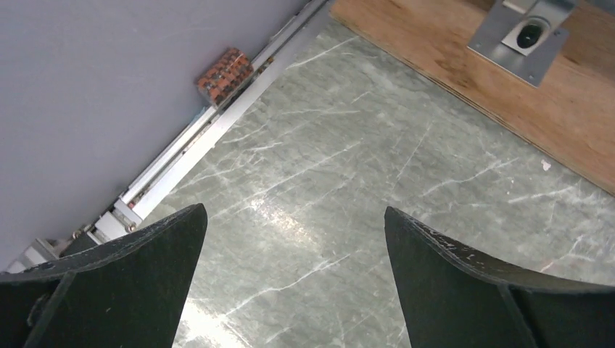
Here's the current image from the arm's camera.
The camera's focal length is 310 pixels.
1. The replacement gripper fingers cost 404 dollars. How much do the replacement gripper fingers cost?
404 dollars
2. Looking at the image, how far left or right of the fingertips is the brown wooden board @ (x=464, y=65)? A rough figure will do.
right: 20 centimetres
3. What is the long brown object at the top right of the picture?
A wooden board
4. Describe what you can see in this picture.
Two black gripper fingers reach over a grey marble-patterned surface, with a brown wooden board carrying a metal bracket at the upper right and a small reddish-brown patterned block by a pale metal rail at the upper left.
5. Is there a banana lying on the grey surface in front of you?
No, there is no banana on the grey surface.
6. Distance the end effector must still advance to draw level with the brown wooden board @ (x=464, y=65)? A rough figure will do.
27 centimetres
